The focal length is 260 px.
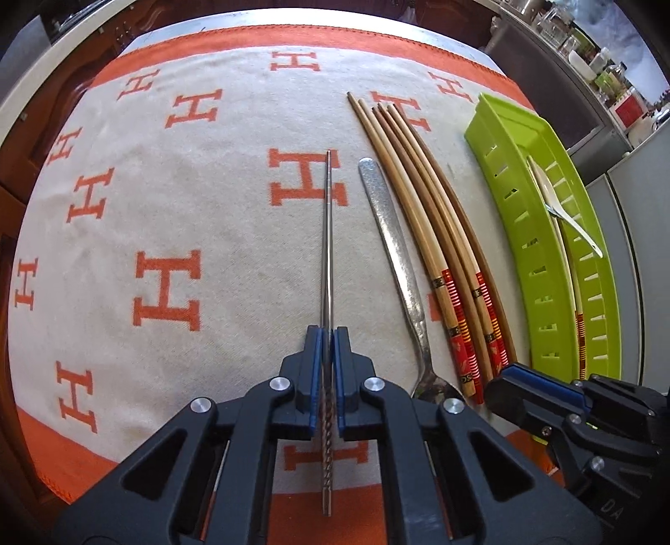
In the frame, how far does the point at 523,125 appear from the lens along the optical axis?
0.178 meters

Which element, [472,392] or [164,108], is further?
[164,108]

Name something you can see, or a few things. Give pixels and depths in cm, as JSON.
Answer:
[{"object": "cloth", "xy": [126, 235], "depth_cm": 12.7}, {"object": "metal chopstick", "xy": [328, 235], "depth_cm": 14.4}]

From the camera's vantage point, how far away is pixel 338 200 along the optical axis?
15.3 cm

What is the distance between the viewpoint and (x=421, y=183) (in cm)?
15.9

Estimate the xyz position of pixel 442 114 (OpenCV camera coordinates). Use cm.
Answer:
(10.7, -14.0, 19.6)

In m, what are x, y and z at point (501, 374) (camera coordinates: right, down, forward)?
(0.082, 0.053, 0.094)

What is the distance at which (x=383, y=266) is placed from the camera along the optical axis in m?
0.144

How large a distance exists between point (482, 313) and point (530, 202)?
0.085 meters

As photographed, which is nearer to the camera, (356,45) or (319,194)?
(319,194)

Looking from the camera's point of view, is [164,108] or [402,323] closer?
[402,323]

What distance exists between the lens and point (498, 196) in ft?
0.556

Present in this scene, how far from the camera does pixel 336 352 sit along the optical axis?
0.325 ft

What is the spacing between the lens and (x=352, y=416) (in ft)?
0.225

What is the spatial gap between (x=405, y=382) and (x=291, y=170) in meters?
0.143

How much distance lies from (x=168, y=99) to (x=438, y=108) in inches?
9.84

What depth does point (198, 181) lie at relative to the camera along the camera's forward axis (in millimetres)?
144

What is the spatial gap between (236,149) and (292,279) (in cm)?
9.7
